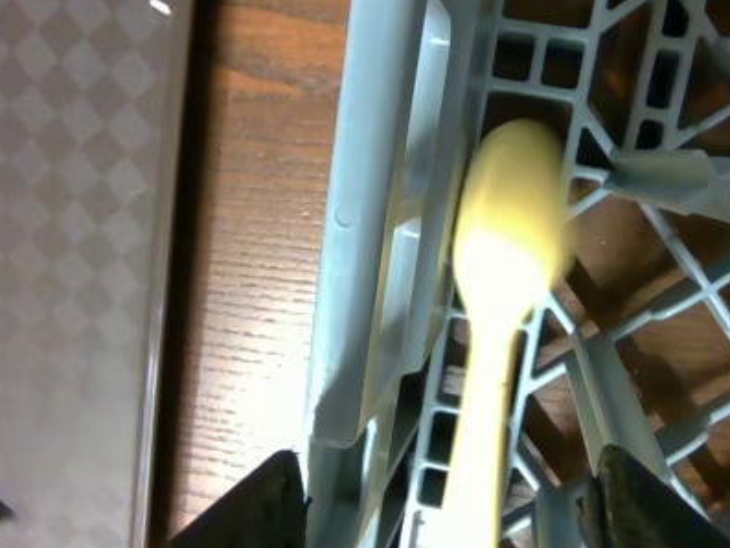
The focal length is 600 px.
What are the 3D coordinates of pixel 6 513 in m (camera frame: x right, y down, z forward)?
(-0.142, 0.096, 0.254)

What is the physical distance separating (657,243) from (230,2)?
153 millimetres

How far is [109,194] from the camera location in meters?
0.215

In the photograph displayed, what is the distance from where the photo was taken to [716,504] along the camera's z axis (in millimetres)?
184

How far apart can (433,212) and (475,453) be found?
7.4 cm

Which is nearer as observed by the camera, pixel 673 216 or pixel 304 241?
pixel 673 216

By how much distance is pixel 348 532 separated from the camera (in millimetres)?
120

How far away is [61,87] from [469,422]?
0.172 meters

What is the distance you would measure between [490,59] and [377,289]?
94mm

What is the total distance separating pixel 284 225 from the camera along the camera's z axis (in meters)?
0.204

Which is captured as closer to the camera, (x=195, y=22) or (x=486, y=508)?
(x=486, y=508)

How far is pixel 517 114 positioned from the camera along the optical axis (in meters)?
0.171

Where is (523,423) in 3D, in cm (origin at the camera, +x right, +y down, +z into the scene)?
(5.4, 5.1, 19.7)

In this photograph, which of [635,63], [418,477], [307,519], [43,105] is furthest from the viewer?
[43,105]

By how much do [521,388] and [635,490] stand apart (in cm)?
9.9

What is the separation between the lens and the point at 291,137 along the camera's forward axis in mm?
198

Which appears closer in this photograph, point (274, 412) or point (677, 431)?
point (677, 431)

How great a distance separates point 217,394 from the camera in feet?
0.730

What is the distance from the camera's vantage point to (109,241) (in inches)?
8.59

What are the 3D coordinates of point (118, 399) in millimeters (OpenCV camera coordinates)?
(-89, 46, 230)

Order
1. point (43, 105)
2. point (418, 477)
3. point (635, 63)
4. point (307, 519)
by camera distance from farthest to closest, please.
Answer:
point (43, 105), point (418, 477), point (635, 63), point (307, 519)

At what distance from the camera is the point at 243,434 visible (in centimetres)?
22.3

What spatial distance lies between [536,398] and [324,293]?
4.80 inches
